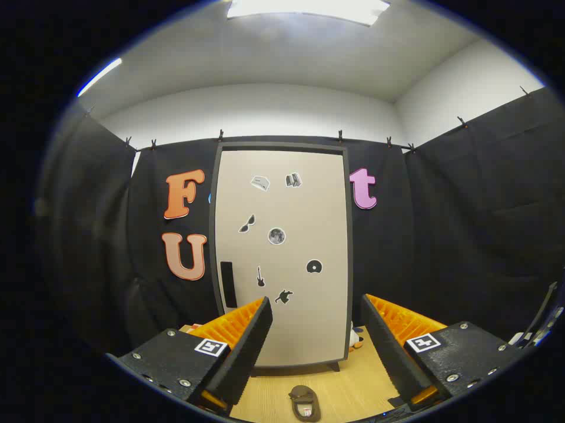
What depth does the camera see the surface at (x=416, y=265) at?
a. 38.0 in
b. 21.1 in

a

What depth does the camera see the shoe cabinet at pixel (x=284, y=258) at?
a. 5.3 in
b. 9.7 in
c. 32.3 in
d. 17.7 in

d

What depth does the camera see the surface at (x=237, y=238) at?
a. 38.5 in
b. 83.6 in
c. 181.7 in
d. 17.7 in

d

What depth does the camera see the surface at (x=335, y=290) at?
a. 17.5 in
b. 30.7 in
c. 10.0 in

a

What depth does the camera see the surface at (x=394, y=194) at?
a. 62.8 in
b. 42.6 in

b

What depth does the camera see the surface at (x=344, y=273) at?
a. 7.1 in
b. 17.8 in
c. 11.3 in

b

